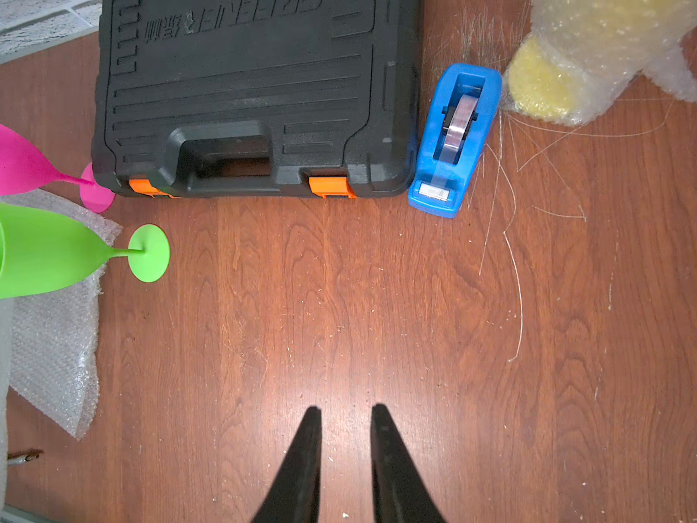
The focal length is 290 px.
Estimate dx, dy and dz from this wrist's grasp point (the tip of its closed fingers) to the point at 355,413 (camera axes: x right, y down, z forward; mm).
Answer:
(6, 106, 227)

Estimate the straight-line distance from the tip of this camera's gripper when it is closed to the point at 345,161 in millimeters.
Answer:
198

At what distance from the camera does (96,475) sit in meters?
0.432

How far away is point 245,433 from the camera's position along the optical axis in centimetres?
36.1

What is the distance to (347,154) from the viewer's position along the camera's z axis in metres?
0.246

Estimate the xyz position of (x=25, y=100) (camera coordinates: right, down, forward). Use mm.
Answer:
(-539, -251, 484)

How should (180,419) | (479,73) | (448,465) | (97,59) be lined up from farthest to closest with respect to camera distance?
1. (97,59)
2. (180,419)
3. (448,465)
4. (479,73)

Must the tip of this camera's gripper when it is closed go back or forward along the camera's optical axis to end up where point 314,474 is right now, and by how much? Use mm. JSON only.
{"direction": "back", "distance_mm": 24}

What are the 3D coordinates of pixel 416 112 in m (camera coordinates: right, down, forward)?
(0.060, -0.124, 0.259)

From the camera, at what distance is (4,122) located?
0.498m

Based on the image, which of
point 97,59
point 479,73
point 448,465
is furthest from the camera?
point 97,59

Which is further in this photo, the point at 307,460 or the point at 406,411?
the point at 406,411

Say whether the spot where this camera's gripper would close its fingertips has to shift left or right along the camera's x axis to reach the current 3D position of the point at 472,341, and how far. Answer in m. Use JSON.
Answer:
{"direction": "right", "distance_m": 0.121}

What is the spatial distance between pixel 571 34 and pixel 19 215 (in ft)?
1.451

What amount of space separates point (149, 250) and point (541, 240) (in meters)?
0.470

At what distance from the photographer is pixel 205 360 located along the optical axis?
37.7 centimetres

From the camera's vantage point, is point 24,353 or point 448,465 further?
point 24,353

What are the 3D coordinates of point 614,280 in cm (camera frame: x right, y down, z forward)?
(23.5, 1.5, 25.7)

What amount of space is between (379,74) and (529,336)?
0.843ft

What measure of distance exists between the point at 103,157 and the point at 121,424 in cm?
34.0

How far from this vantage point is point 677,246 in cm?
24.5

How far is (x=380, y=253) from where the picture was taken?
1.032 feet

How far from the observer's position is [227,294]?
368 millimetres

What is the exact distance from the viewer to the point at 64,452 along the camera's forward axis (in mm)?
451

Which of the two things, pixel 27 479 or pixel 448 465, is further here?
pixel 27 479

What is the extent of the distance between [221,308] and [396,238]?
23.2 cm

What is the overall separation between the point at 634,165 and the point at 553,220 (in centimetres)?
7.5
